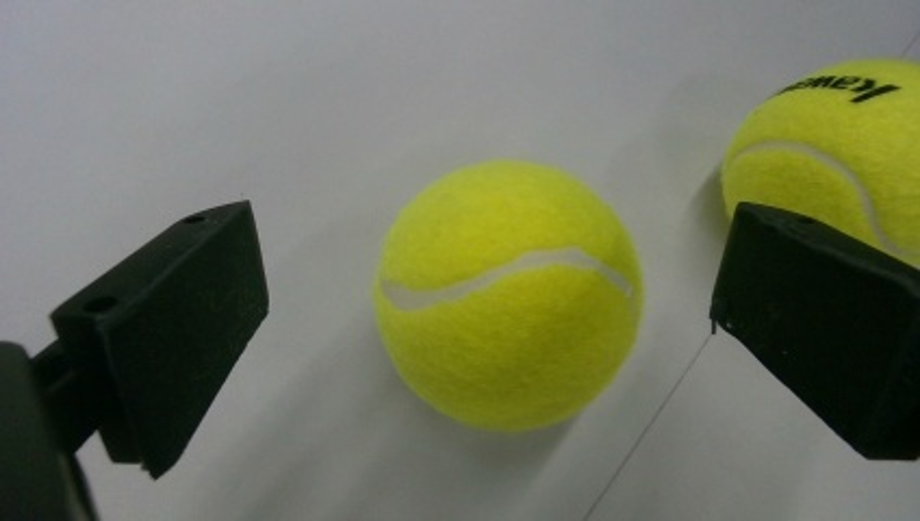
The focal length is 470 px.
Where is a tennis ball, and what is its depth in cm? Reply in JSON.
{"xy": [508, 281], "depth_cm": 9.1}
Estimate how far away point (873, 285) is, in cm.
6.3
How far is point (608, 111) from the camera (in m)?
0.188
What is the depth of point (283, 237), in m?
0.154
